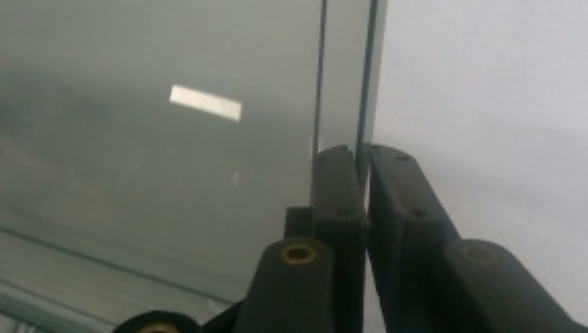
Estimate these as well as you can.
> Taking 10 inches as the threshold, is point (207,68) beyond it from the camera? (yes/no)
no
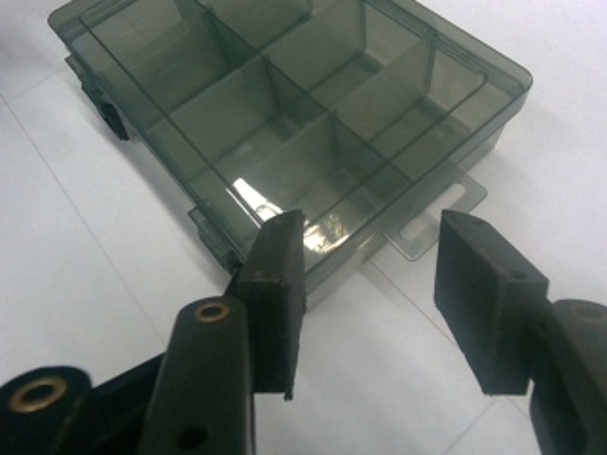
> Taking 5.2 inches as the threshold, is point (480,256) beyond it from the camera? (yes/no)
no
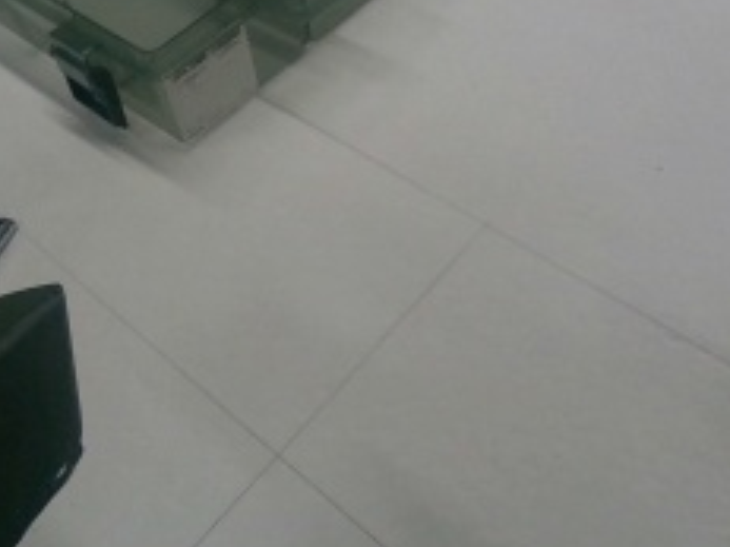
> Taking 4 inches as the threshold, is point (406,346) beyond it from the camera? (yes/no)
yes
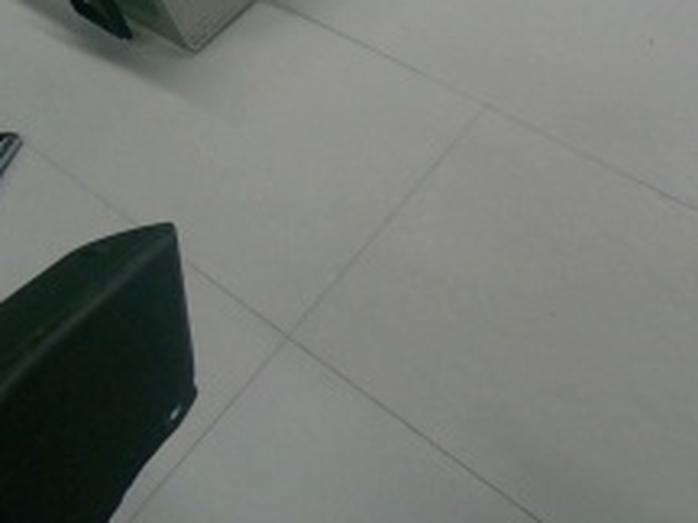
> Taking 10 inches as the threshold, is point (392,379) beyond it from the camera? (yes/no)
no
